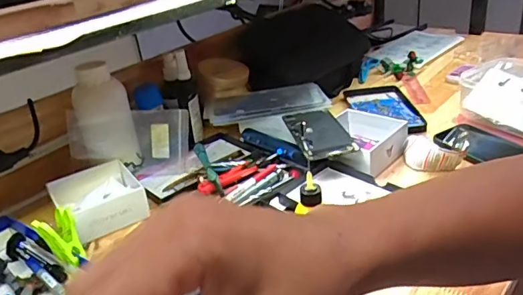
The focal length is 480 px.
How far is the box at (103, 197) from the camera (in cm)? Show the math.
Edges: (55, 207), (133, 174)
True size ≈ 11.0 cm
Size in the image = √((133 - 55)² + (207 - 174)²) = 85 px
Depth = focal length · true size / size in the image = 480 · 11.0 / 85 = 62.1 cm
